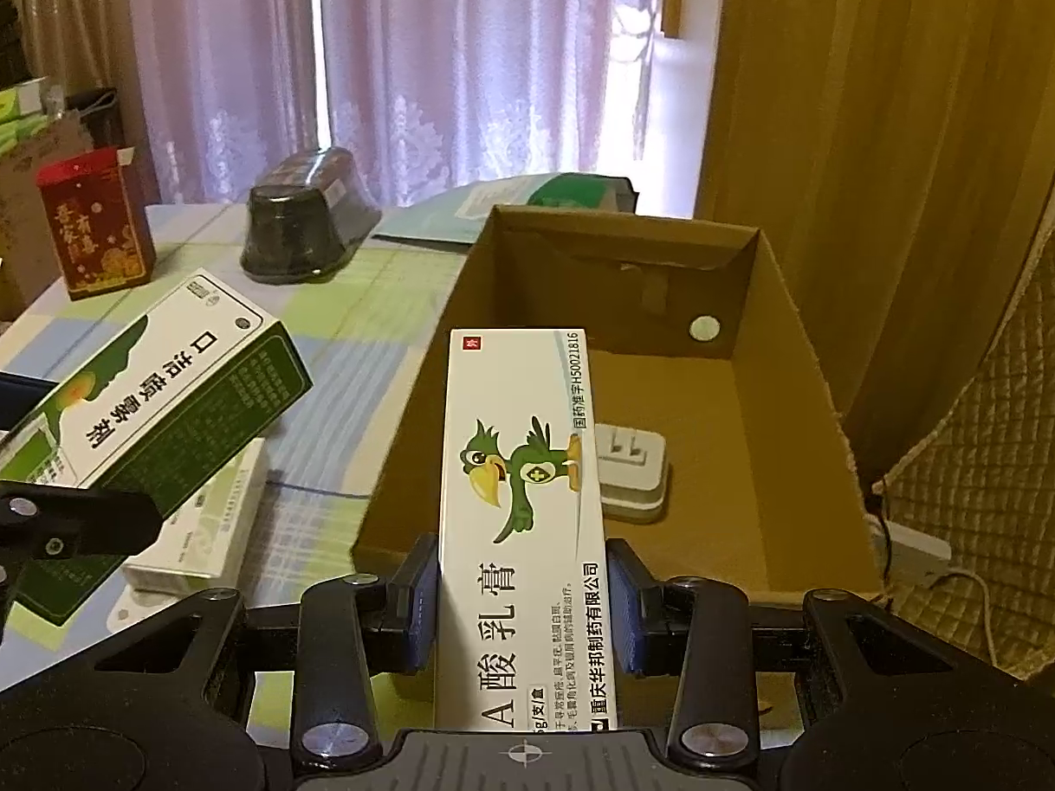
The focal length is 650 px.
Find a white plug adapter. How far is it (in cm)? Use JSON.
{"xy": [635, 471], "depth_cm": 40.7}
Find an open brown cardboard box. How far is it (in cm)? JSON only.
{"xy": [812, 406], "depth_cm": 32.5}
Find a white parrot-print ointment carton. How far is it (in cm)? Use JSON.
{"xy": [524, 527], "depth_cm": 13.6}
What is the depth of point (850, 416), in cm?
90.4
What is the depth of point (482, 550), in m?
0.13
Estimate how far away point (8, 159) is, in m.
0.94
